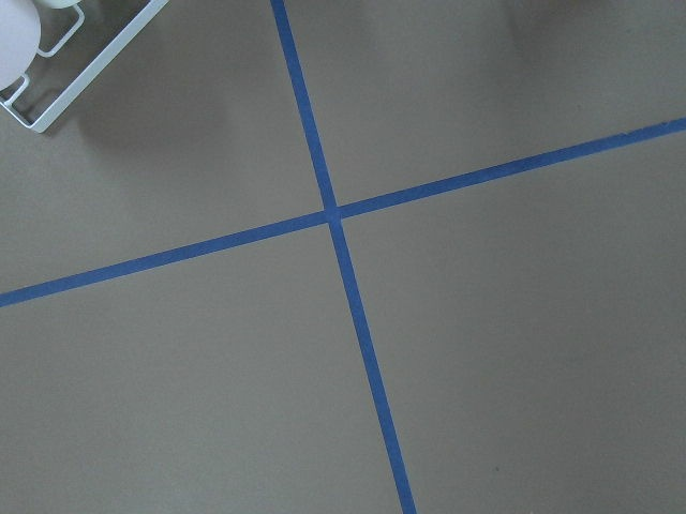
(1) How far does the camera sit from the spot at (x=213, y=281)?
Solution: 377 mm
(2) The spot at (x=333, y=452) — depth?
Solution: 373 mm
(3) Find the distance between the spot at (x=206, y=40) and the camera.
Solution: 381 mm
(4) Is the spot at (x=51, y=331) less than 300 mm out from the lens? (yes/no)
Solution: No
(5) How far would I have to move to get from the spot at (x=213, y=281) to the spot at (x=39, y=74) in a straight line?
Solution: 207 mm
